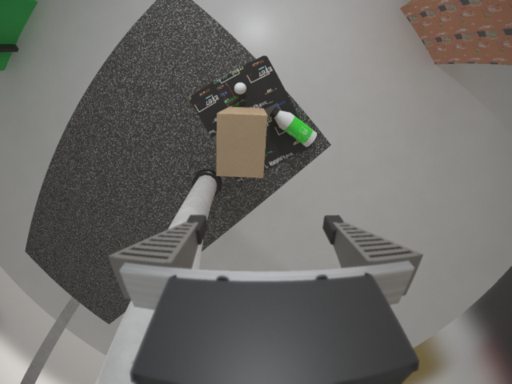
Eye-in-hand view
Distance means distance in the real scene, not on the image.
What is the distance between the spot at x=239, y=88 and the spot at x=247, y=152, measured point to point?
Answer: 230mm.
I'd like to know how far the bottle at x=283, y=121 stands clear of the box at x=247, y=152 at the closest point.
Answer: 17mm.
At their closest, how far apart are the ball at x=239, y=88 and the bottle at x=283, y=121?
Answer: 92mm.
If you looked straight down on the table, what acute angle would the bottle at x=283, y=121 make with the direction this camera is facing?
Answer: 54°.
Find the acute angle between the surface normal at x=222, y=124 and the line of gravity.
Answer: 0°.
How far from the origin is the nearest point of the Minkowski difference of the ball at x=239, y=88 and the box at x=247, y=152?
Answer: 37mm.
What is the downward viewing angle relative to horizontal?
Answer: 66°.
